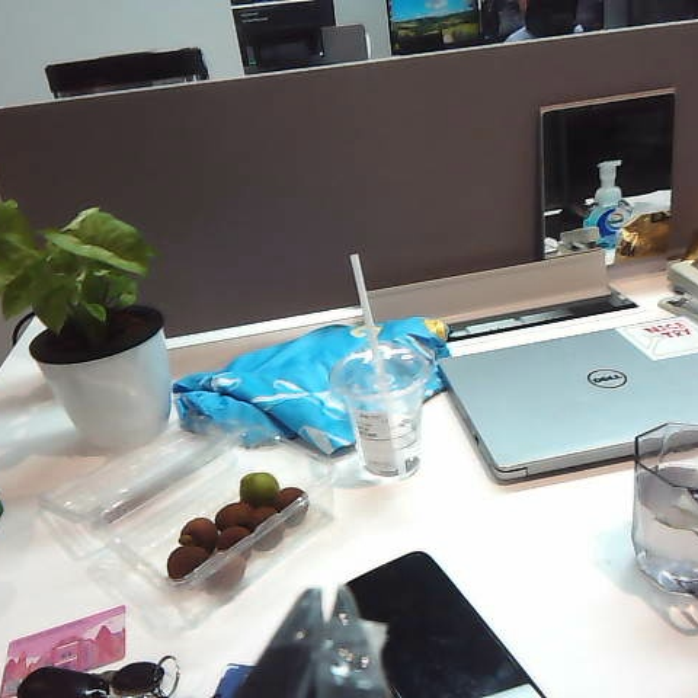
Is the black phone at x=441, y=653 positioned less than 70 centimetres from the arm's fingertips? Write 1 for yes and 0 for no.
1
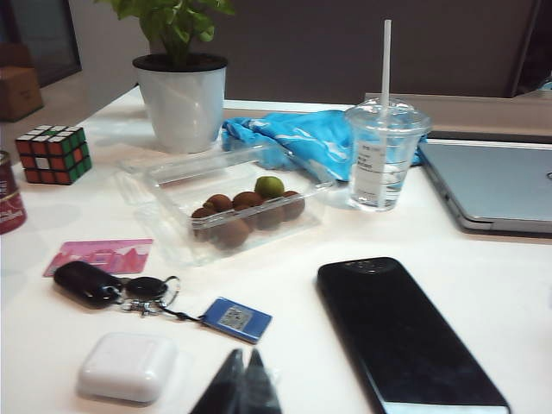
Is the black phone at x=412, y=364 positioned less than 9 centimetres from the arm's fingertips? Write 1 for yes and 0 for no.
0
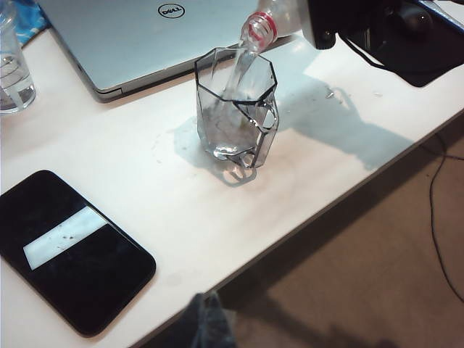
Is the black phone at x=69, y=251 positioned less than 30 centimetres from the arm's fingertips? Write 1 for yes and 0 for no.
1
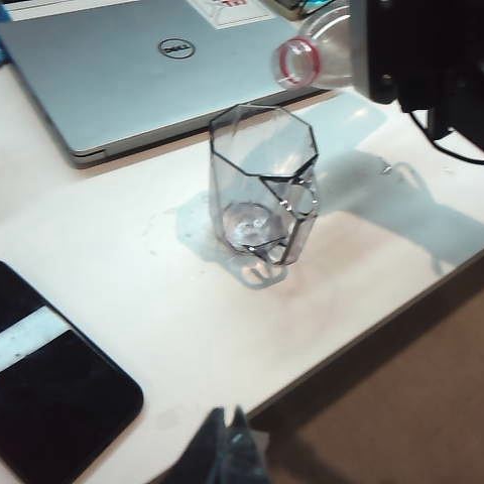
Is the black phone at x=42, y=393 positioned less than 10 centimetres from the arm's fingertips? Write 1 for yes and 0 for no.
0
